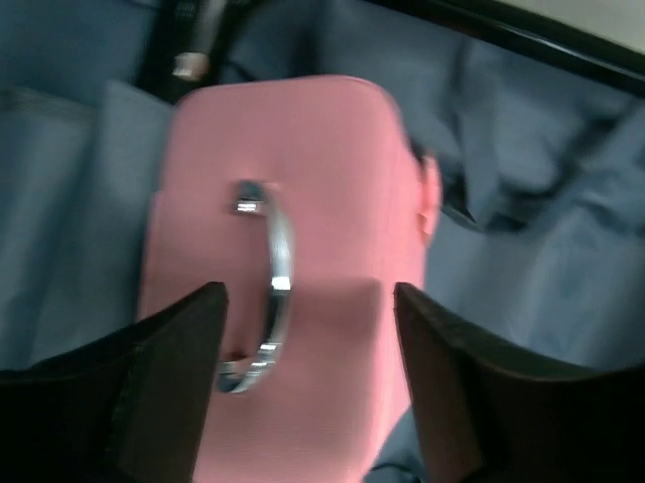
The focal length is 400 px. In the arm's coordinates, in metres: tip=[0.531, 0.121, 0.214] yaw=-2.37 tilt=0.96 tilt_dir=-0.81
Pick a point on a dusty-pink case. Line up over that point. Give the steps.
Dusty-pink case: pixel (320, 138)
Going straight down, the gripper lands at: (310, 288)
Error right in the picture ≈ 0.004 m
Error up in the picture ≈ 0.064 m
Picture right, in the arm's axes = (cos(yaw), sin(yaw)) = (cos(-2.37), sin(-2.37)) = (-0.717, -0.697)
Picture up, in the arm's axes = (-sin(yaw), cos(yaw)) = (0.697, -0.717)
Move = error right × picture right + error up × picture up = 0.004 × (-0.717, -0.697) + 0.064 × (0.697, -0.717) = (0.042, -0.049) m
Goal = tip + move = (0.531, 0.121) + (0.042, -0.049) = (0.573, 0.072) m
Length of the move = √(0.042² + (-0.049)²) = 0.065 m
Lined up before moving (within 0.02 m)? 0.065 ≥ 0.02, so no
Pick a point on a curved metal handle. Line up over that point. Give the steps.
Curved metal handle: pixel (256, 200)
Going straight down, the gripper lands at: (310, 288)
Error right in the picture ≈ -0.023 m
Error up in the picture ≈ 0.038 m
Picture right, in the arm's axes = (cos(yaw), sin(yaw)) = (cos(-2.37), sin(-2.37)) = (-0.717, -0.697)
Picture up, in the arm's axes = (-sin(yaw), cos(yaw)) = (0.697, -0.717)
Move = error right × picture right + error up × picture up = -0.023 × (-0.717, -0.697) + 0.038 × (0.697, -0.717) = (0.043, -0.011) m
Goal = tip + move = (0.531, 0.121) + (0.043, -0.011) = (0.574, 0.110) m
Length of the move = √(0.043² + (-0.011)²) = 0.044 m
Lined up before moving (within 0.02 m)? 0.044 ≥ 0.02, so no
